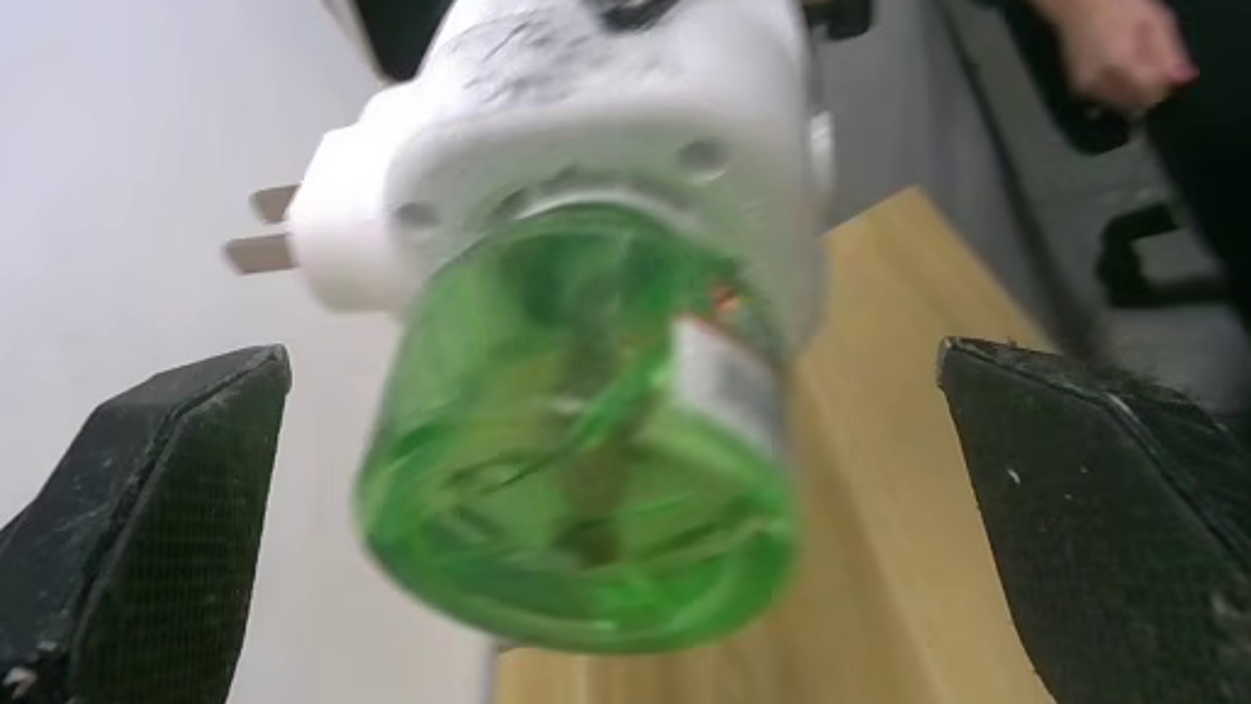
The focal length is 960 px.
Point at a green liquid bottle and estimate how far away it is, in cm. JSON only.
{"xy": [612, 527], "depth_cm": 9.4}
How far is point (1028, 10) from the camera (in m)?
0.91
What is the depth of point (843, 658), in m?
0.34
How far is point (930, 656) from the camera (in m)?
0.32
